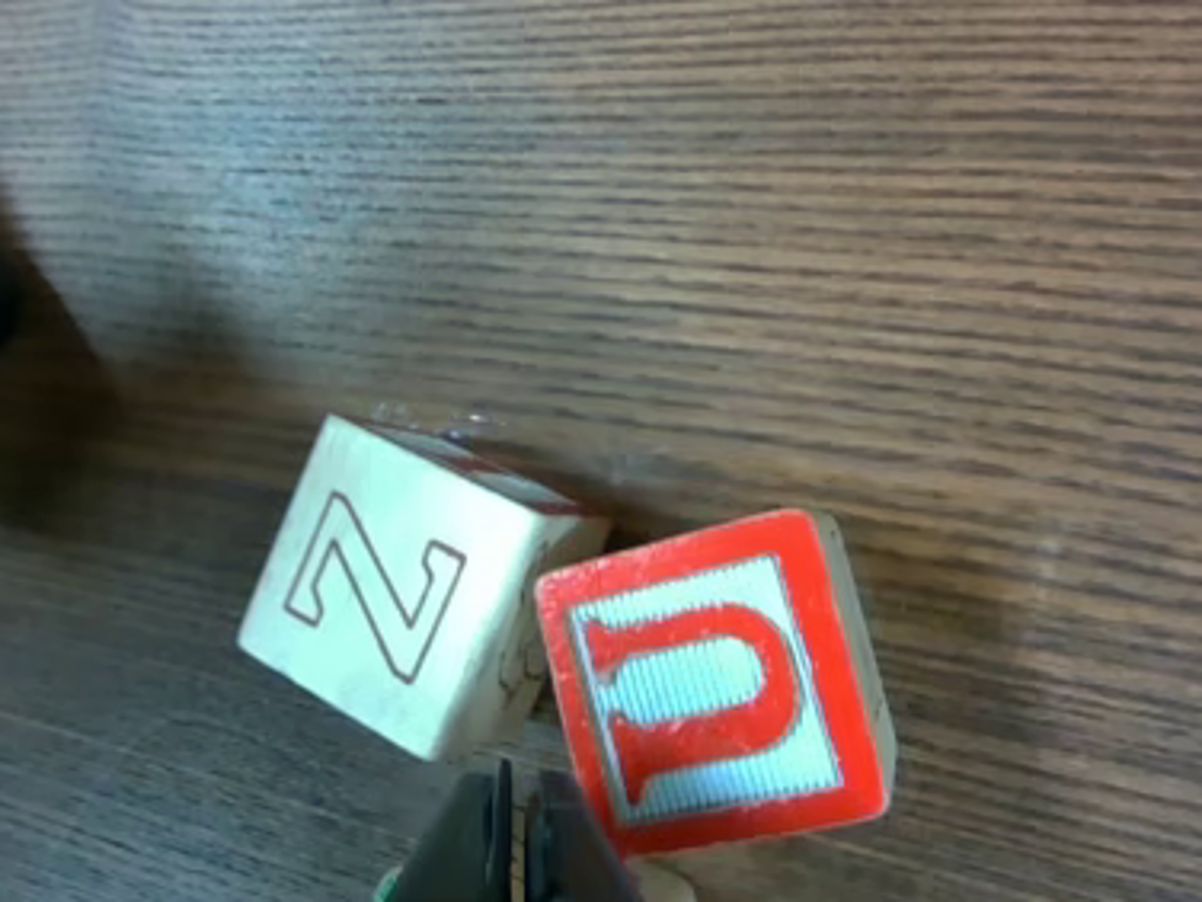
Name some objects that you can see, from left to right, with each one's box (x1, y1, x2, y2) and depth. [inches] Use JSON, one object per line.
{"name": "white letter block", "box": [240, 416, 607, 758], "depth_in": 4.5}
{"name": "red letter block", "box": [537, 512, 895, 854], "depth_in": 3.9}

